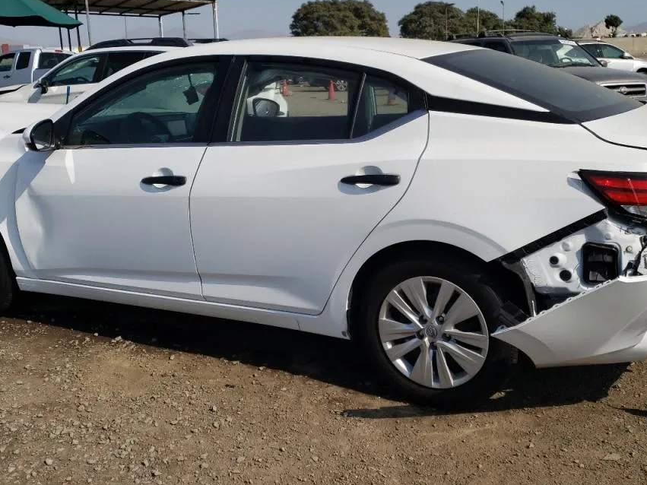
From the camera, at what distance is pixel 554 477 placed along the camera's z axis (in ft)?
11.2

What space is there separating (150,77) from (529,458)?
283 centimetres

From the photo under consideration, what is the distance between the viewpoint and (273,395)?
427cm

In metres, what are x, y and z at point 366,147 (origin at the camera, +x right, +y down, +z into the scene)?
(0.20, -0.45, 3.95)

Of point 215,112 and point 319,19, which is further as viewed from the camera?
point 319,19

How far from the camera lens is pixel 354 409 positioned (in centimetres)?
408

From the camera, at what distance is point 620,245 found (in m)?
3.41

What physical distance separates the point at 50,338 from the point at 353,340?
6.69ft

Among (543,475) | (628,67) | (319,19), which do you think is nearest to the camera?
(543,475)

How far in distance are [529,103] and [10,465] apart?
2752 mm

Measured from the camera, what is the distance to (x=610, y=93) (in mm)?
4365

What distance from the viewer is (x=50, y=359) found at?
4813 mm

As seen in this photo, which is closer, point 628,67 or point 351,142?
point 351,142

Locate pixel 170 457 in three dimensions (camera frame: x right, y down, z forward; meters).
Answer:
(-0.66, 0.93, 3.66)

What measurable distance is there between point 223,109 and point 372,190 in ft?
3.33

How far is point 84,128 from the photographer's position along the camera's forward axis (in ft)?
16.0

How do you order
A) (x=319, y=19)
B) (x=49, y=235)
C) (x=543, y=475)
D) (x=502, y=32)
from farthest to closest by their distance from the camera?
1. (x=319, y=19)
2. (x=502, y=32)
3. (x=49, y=235)
4. (x=543, y=475)

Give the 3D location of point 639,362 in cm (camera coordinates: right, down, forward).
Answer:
(172, 65, 455)

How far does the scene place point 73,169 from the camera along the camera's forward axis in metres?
4.79

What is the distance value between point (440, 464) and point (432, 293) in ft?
2.49

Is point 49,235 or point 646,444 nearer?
point 646,444

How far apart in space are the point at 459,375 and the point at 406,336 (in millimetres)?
304

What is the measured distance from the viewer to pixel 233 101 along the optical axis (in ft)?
14.4
